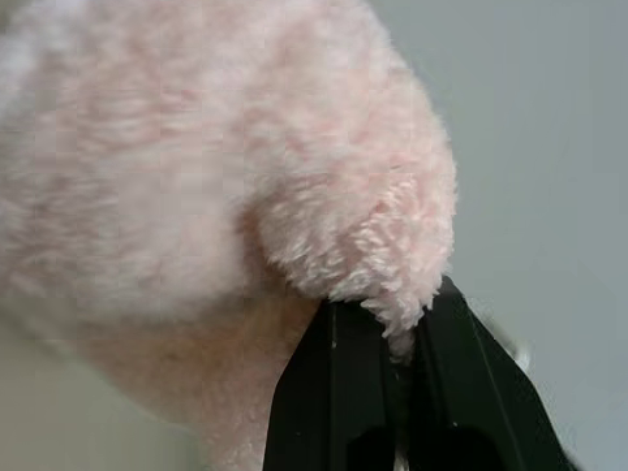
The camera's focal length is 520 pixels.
For this image, determine the depth of the towel at column 198, row 184. (Unit: m) -> 0.070 m, roughly.
need distance pixel column 125, row 94 to the towel at column 198, row 184
(Unit: m) -> It comes to 0.014 m.
Report the depth value at pixel column 128, row 13. (Unit: m) -> 0.062 m, roughly.
In this picture, how far from the camera is pixel column 47, row 203? (Unit: m) -> I'd estimate 0.065 m.
For this image, determine the depth of pixel column 184, row 201. (Unit: m) -> Close to 0.070 m.
At what distance from the camera does pixel column 125, row 94 appear? (Unit: m) -> It's roughly 0.062 m from the lens.
